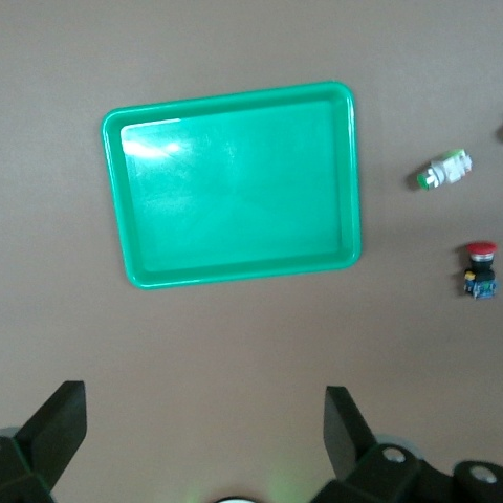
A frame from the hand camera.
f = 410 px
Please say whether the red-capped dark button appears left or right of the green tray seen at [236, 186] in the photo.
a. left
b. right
b

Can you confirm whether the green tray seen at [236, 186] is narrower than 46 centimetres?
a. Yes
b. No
a

